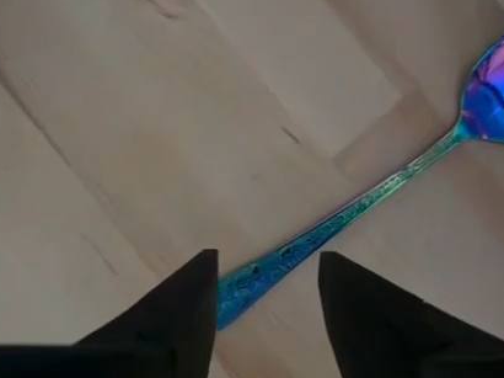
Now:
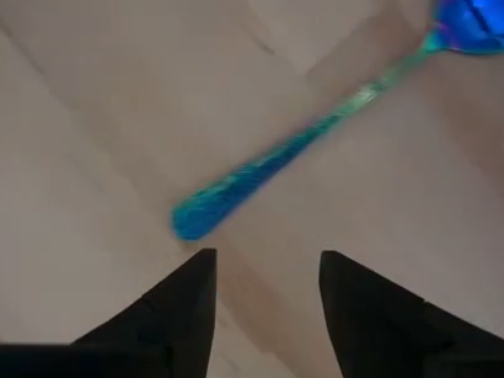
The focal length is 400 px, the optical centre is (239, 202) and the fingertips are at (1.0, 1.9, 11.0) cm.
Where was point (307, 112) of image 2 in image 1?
[336, 201]
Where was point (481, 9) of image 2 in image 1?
out of view
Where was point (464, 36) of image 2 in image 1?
[493, 126]
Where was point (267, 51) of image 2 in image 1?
[294, 139]
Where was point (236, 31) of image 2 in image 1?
[262, 119]
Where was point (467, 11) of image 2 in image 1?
[496, 103]
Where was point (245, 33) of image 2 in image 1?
[271, 121]
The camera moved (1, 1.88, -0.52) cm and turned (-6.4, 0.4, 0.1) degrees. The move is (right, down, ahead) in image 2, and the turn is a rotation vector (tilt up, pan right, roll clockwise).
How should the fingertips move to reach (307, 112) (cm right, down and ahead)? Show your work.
Match in image 1: (336, 201)
Lens distortion: small
Corrected for the turn = (336, 201) rotated by (6.4, -0.4, -0.1) degrees = (334, 156)
Parallax in y = 156 - 112 = 44 px
Pixels from centre = 156 - 202 = -46 px
Depth = (focal length * move down - pixels from centre * move ahead) / parallax = (400 * 1.88 - (-46) * (-0.52)) / 44 = (752 - 23.92) / 44 = 728.08 / 44 = 16.5 cm
Right of the camera = (x - centre x) * depth / focal length = (307 - 239) * 16.5 / 400 = 2.8 cm
Down from the camera = (y - centre y) * depth / focal length = (112 - 202) * 16.5 / 400 = -3.7 cm
Offset = (right, down, depth) - fingertips = (2.8, -3.7, 16.5) - (1.0, 1.9, 11.0) = (1.8, -5.6, 5.5) cm
Between the fingers? no
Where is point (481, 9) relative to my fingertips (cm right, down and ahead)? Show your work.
Match in image 1: out of view, so can't triangulate
Depth by eye ~ 14.8 cm
Right of the camera ~ 9.1 cm
Down from the camera ~ -7.2 cm
Offset = (right, down, depth) - fingertips = (9.1, -7.2, 14.8) - (1.0, 1.9, 11.0) = (8.1, -9.1, 3.8) cm
Between the fingers? no
